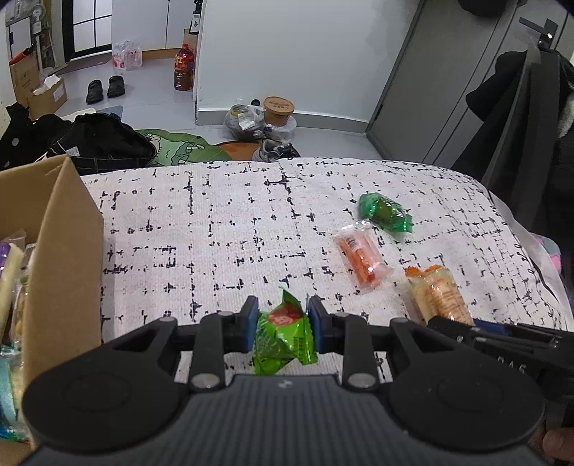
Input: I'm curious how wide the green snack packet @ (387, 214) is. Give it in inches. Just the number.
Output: 1.2
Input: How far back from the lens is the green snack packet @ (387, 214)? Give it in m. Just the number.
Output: 0.259
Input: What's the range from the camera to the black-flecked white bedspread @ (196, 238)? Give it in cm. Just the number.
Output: 23.5
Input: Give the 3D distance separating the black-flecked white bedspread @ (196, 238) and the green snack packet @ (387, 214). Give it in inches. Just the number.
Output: 7.4
